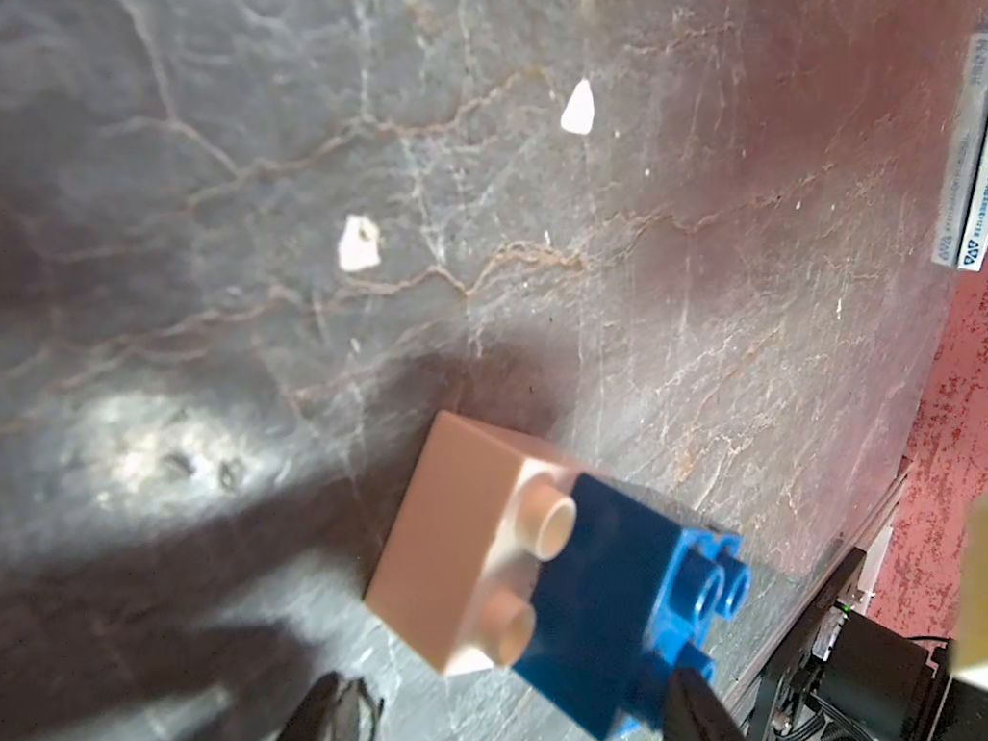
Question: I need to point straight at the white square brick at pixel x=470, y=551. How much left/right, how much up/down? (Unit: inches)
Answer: 0.2 inches to the left, 0.7 inches up

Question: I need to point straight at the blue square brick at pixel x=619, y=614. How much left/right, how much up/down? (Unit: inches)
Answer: 0.7 inches to the right, 0.4 inches up

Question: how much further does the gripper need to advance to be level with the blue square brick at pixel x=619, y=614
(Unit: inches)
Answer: 0.3 inches

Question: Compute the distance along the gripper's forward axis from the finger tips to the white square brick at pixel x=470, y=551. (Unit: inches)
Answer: 0.4 inches

